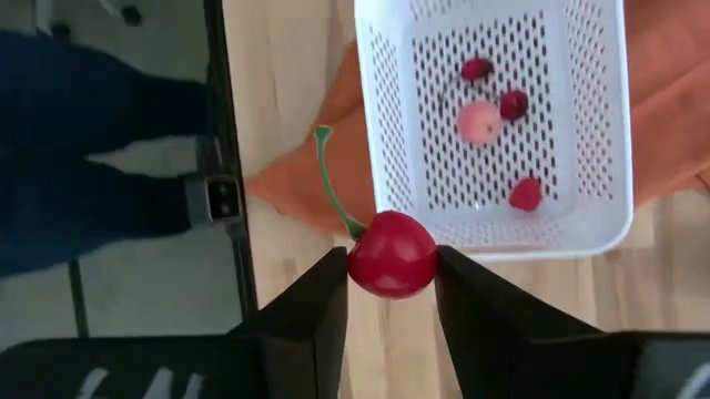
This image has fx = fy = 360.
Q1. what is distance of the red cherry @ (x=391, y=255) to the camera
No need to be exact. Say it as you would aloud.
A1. Ninety-eight millimetres.

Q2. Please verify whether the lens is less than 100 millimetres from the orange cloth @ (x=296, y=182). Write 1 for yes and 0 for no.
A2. 0

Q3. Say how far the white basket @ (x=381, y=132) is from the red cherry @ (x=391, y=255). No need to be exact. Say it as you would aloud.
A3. One hundred seventy-two millimetres.

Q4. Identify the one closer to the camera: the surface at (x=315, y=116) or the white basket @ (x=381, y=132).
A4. The white basket @ (x=381, y=132).

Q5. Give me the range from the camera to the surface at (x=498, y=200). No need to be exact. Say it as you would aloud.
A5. Three hundred three millimetres.

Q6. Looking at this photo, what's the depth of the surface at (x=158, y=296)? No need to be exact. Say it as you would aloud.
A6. One thousand three hundred sixty-two millimetres.

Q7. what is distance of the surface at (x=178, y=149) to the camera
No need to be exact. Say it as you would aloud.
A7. One thousand one hundred ninety-six millimetres.

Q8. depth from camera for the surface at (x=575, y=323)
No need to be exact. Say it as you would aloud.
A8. Sixty-one millimetres.

